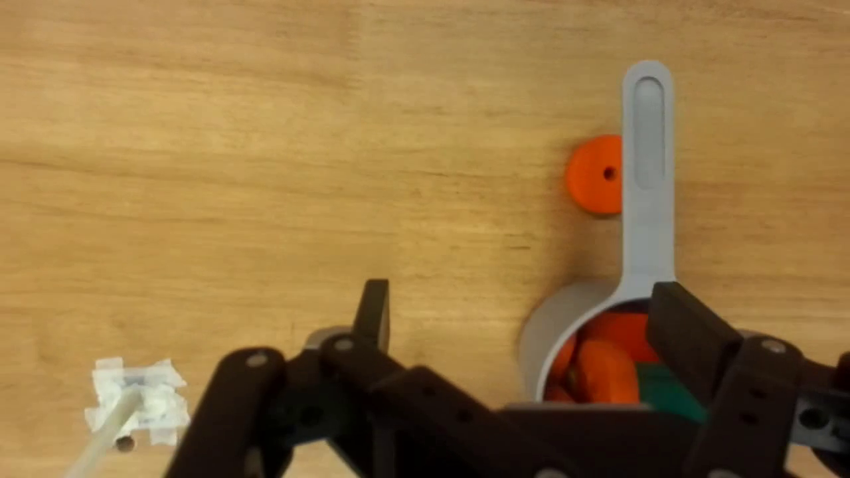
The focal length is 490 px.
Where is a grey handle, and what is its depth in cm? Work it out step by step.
Location: (647, 81)
Edge pixels: (647, 284), (649, 61)
Apparent size = √((649 - 647)² + (284 - 61)²) = 223 px
Actual size ≈ 8.1 cm
Depth = focal length · actual size / apparent size = 490 · 8.1 / 223 = 17.8 cm
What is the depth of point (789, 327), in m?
0.252
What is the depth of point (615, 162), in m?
0.225
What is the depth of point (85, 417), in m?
0.237
